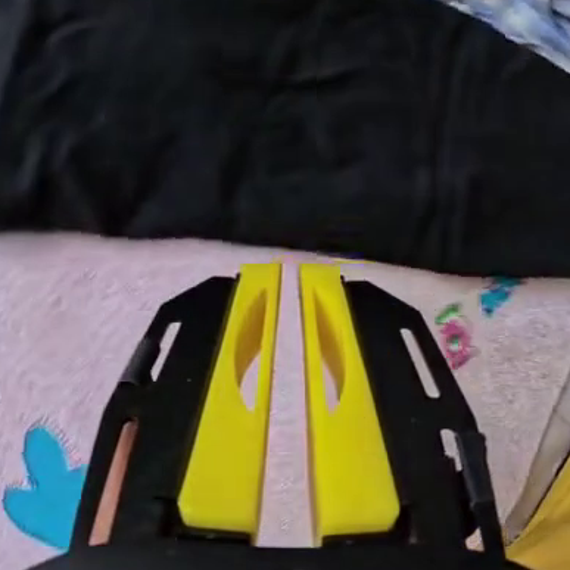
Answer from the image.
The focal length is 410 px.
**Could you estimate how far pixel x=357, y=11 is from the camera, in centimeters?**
Close to 20.9 centimeters.

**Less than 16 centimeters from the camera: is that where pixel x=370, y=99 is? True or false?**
False.

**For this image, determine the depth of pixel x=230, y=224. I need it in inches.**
8.4 inches, roughly.

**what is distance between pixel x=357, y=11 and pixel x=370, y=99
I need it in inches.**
That's roughly 2.2 inches.

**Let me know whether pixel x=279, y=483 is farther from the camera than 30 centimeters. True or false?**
False.

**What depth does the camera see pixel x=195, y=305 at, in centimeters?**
10.4 centimeters or so.

